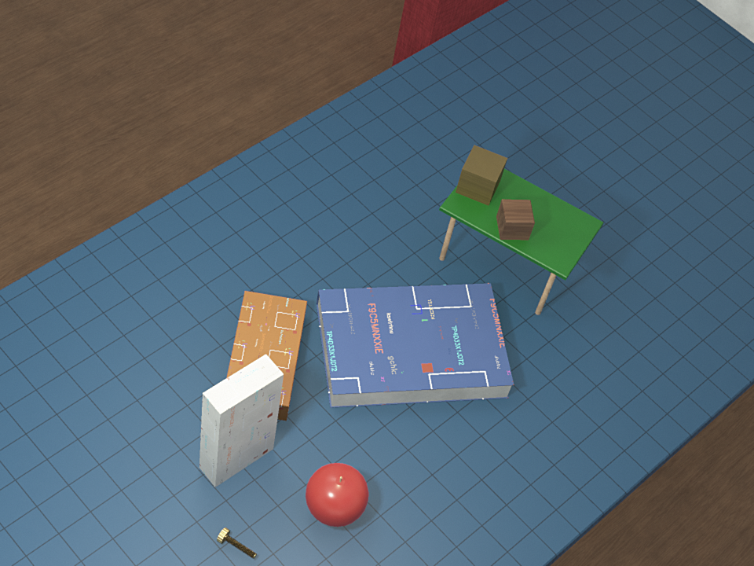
the spot at (x=216, y=410) depth:
1.48 m
distance camera to the book at (x=412, y=345):
1.74 m
distance from camera to the spot at (x=468, y=307):
1.79 m
